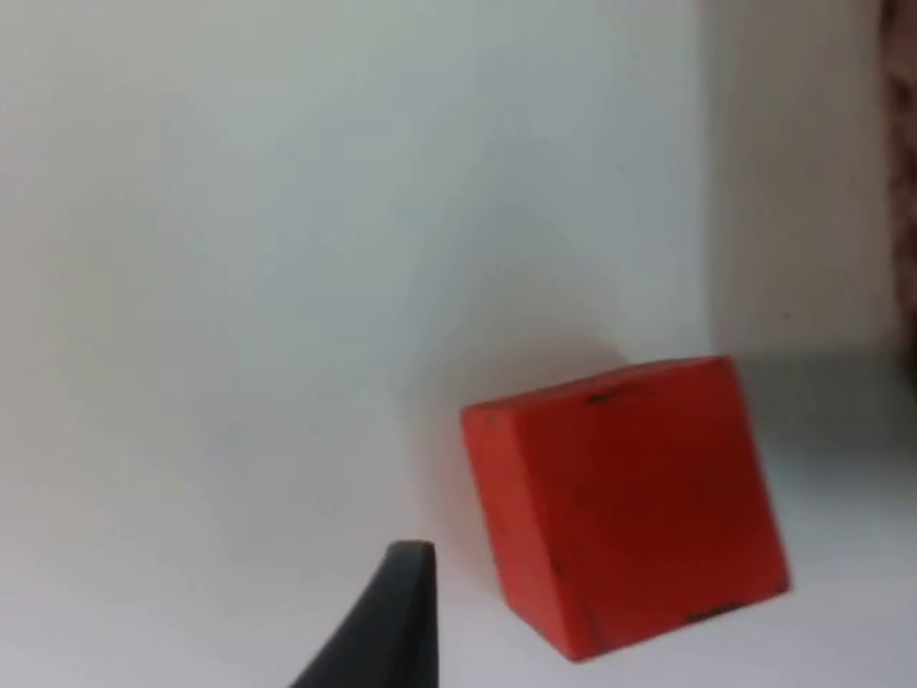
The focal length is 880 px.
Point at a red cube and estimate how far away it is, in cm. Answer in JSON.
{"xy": [622, 488], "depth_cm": 16.8}
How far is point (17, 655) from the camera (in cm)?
18.7
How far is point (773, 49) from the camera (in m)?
0.239
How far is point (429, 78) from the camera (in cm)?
21.9
